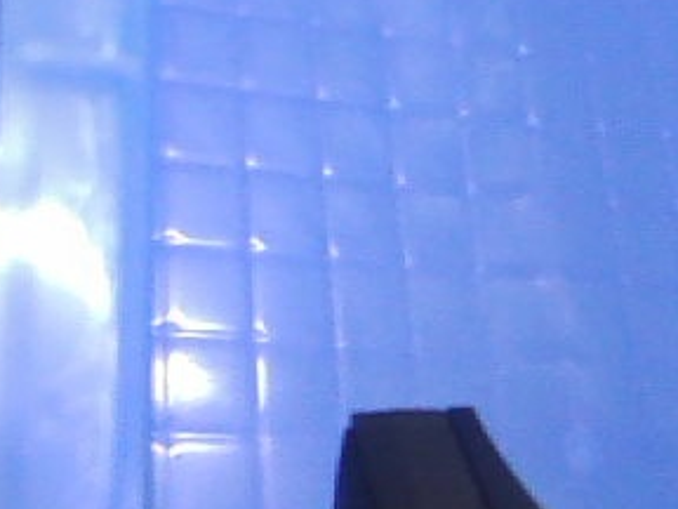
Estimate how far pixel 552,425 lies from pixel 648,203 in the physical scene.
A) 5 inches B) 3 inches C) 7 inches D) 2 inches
B
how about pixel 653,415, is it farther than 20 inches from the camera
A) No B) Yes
A
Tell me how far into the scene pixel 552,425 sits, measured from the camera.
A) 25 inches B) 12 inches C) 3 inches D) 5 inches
B
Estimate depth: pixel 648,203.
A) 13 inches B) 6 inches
A
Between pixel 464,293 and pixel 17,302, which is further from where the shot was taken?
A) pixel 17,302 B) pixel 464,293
B
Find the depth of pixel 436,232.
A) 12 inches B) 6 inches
A
